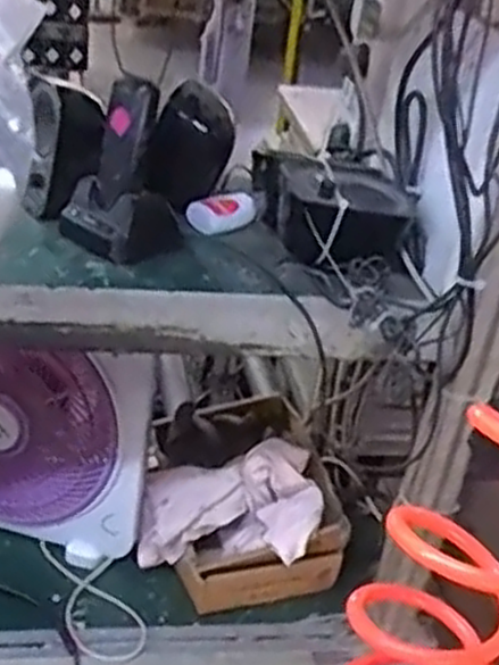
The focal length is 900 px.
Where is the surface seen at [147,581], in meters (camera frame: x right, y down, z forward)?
(-0.120, 0.291, 1.013)

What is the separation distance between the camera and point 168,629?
0.945 meters

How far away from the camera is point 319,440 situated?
3.933ft

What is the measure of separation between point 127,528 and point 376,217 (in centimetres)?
45.5

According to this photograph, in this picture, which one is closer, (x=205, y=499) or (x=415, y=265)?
(x=415, y=265)

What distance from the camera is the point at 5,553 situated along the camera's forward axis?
3.401 ft

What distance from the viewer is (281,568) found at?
0.979 metres

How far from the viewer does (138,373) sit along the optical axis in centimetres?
93.4

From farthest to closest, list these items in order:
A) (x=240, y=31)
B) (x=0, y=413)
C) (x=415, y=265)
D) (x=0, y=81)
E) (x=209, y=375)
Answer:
1. (x=209, y=375)
2. (x=240, y=31)
3. (x=0, y=413)
4. (x=415, y=265)
5. (x=0, y=81)

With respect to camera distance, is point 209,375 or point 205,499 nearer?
point 205,499

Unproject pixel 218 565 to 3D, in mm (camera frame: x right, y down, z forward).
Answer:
(-34, 259, 967)

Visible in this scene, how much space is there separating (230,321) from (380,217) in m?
0.158

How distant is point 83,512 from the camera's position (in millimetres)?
1009

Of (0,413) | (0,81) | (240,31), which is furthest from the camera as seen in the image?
(240,31)

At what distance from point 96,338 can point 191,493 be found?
296mm

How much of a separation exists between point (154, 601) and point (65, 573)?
11.0cm

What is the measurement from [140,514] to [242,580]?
0.474 feet

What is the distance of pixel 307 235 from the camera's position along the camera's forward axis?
0.810 m

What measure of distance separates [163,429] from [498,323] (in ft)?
1.494

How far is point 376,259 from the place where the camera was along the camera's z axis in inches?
31.78

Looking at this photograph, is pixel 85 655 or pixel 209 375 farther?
pixel 209 375

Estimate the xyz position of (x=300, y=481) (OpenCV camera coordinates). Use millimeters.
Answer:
(57, 170, 1002)

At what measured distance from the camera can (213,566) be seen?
971 millimetres
